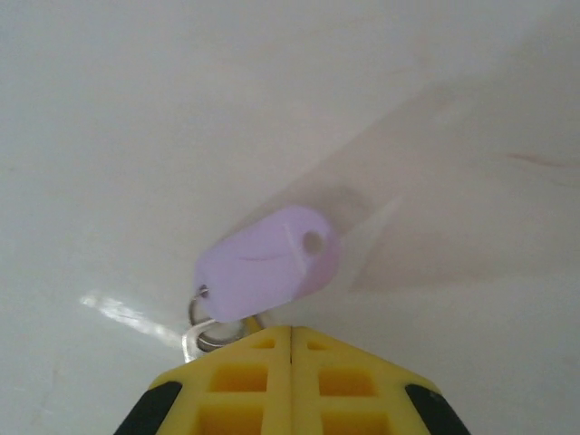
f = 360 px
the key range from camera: 103mm
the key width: 25mm
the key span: 47mm
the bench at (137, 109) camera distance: 112mm
